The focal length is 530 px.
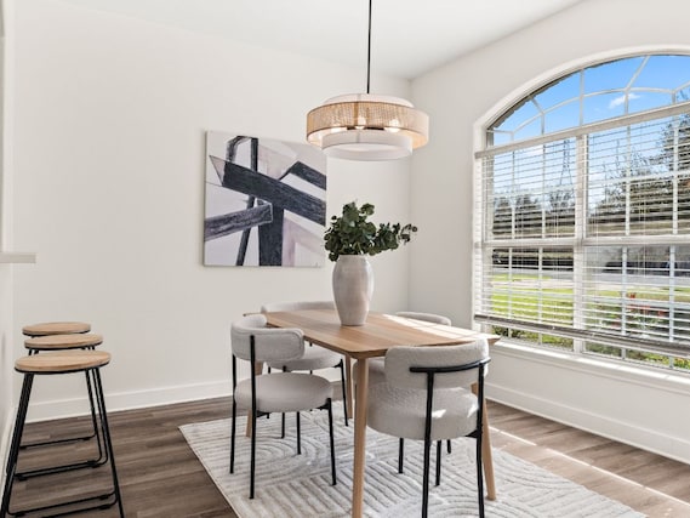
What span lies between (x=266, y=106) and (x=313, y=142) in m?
1.61

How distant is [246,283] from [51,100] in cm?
183

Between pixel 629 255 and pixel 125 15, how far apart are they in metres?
3.73

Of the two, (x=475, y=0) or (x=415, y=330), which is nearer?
(x=415, y=330)

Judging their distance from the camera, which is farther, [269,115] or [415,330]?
[269,115]

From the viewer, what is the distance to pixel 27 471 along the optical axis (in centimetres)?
271

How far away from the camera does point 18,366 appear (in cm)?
191

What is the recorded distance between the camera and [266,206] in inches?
168

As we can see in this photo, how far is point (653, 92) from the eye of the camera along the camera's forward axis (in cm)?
312

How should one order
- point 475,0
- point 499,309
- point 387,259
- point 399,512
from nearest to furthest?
point 399,512
point 475,0
point 499,309
point 387,259

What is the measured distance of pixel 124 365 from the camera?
3.82 metres

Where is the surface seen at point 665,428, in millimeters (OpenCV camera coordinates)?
(1807, 958, 2949)

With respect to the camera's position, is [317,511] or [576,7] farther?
[576,7]

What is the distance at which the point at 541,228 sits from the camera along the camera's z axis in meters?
3.77

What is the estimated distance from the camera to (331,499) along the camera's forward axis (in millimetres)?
2375

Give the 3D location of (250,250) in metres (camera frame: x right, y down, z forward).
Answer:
(-0.75, -0.07, 4.22)

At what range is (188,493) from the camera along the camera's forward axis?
246 cm

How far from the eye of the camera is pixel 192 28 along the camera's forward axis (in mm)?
3955

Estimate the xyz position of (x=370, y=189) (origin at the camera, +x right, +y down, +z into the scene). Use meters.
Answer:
(0.23, -0.63, 4.84)

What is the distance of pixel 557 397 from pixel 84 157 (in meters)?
3.60

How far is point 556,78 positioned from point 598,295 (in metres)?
1.57

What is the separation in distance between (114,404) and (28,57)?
7.78ft

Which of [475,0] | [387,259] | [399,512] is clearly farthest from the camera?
[387,259]
